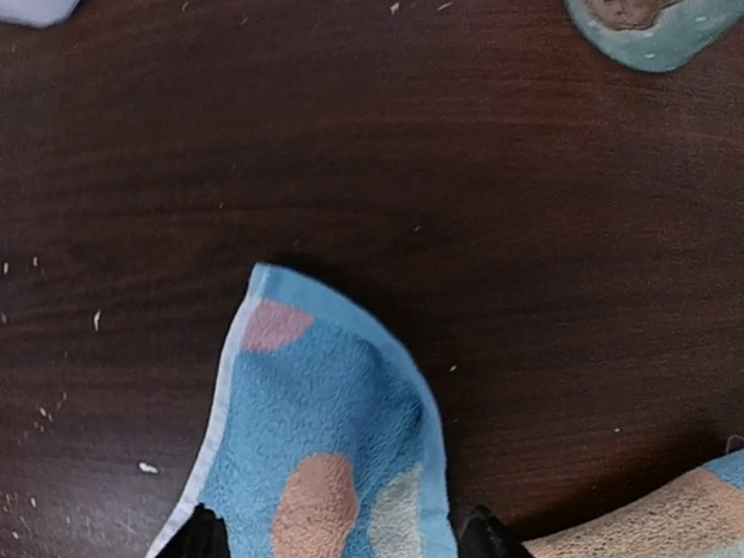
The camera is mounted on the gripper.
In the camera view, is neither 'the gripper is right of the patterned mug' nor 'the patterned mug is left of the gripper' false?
No
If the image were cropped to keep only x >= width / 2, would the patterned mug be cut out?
No
